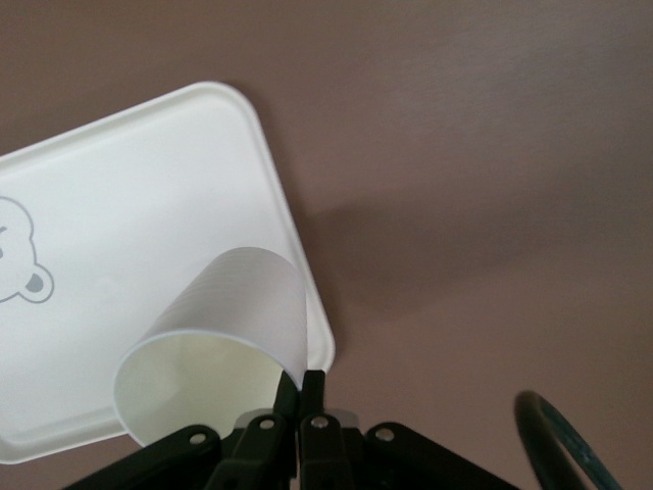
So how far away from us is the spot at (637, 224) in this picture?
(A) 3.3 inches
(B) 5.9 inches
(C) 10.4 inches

(C)

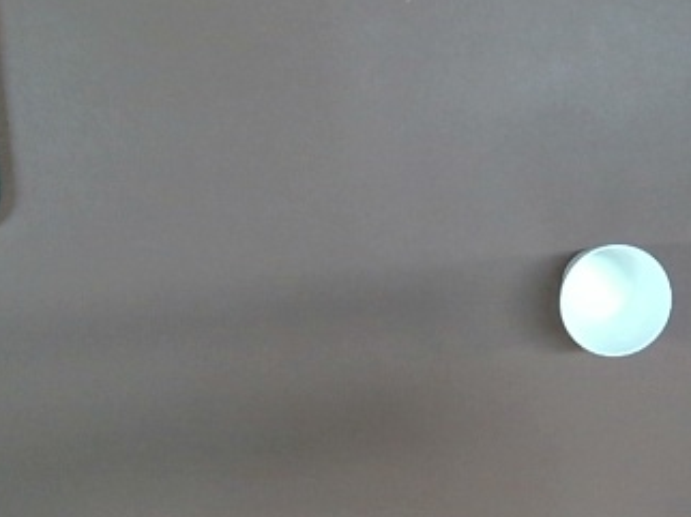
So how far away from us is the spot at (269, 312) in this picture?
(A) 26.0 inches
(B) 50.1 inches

(A)

